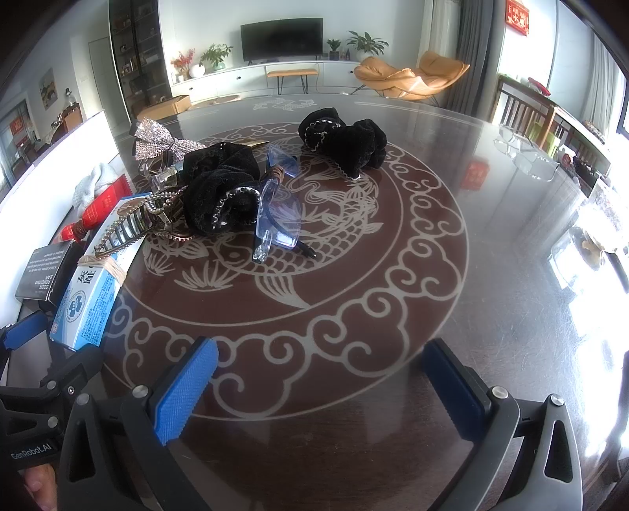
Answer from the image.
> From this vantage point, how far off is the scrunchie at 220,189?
about 12.8 cm
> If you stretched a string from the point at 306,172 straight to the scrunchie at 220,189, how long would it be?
about 10.0 cm
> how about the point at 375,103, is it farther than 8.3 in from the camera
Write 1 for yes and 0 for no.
1
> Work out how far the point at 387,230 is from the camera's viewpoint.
about 16.3 cm
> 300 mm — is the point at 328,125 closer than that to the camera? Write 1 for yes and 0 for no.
1
